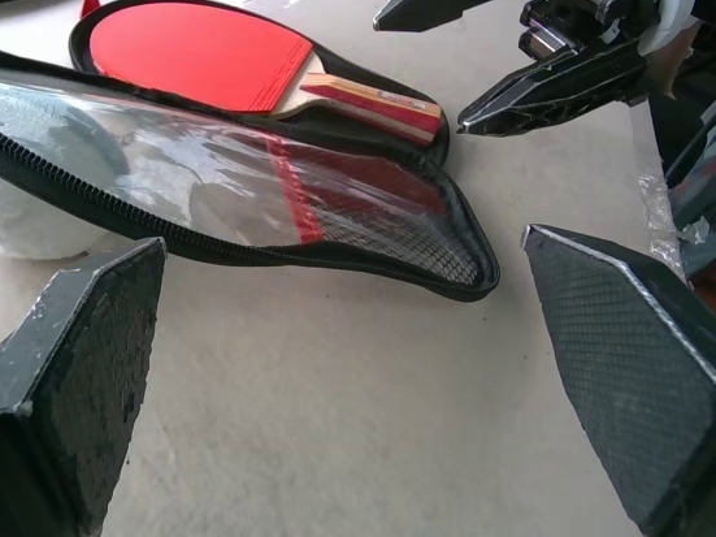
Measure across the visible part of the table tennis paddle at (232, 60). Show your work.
Actual span: about 23.7 cm
Endpoints: (98, 23), (439, 118)
Span in pixels = sqrt((439 - 98)^2 + (118 - 23)^2) = 354 px
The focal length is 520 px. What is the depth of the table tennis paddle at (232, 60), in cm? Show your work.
Depth = focal length * actual span / span in pixels = 520 * 23.7 / 354 = 34.8 cm
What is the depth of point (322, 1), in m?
0.469
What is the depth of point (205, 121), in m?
0.264
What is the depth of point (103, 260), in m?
0.081
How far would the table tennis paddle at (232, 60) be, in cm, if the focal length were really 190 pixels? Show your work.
Depth = focal length * actual span / span in pixels = 190 * 23.7 / 354 = 12.7 cm
